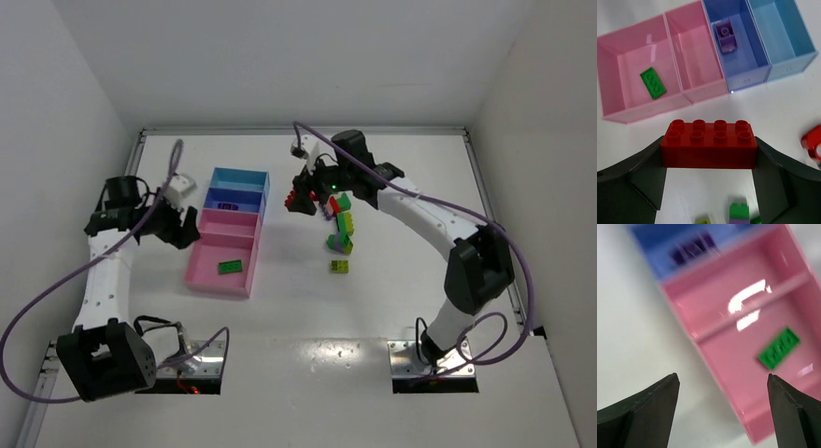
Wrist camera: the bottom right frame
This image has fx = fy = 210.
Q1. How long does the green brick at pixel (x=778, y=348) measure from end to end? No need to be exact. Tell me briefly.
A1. around 0.06 metres

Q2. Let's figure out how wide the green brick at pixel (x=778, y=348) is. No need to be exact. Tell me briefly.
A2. 0.03 metres or so.

